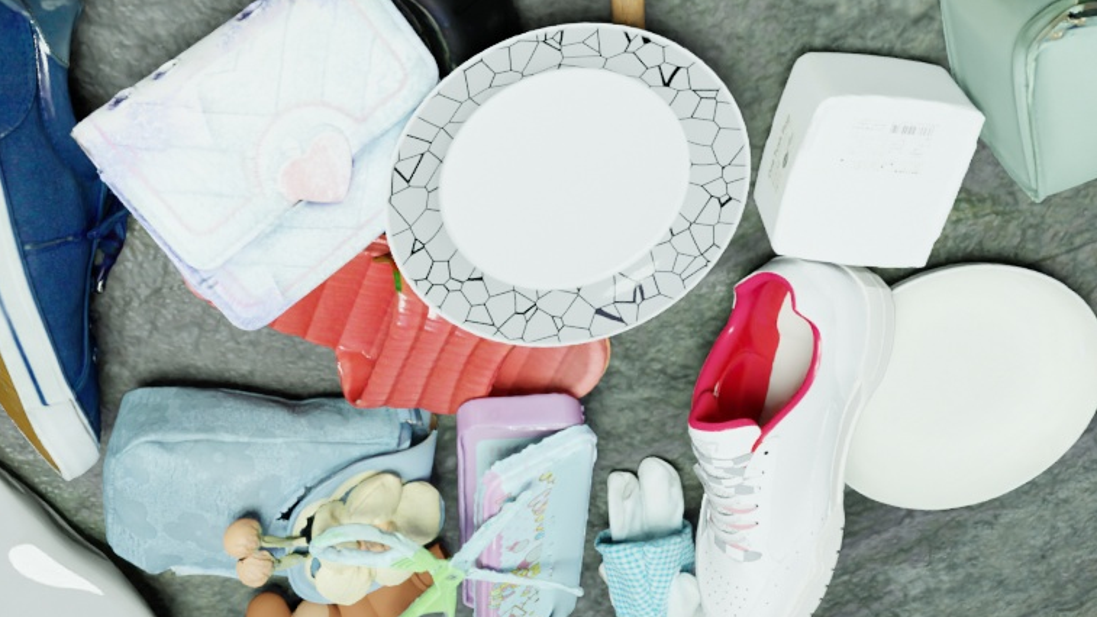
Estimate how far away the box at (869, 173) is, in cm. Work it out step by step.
Edges: (760, 160), (970, 160)
Actual size across the line of sight ≈ 11.6 cm
Size in the image = 970 - 760 = 210 px
Focal length ≈ 1330 px
Depth = focal length · actual size / size in the image = 1330 · 11.6 / 210 = 73.5 cm
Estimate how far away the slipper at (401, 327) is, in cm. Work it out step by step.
Edges: (325, 278), (585, 395)
Actual size across the line of sight ≈ 15.8 cm
Size in the image = √((585 - 325)² + (395 - 278)²) = 285 px
Depth = focal length · actual size / size in the image = 1330 · 15.8 / 285 = 73.7 cm
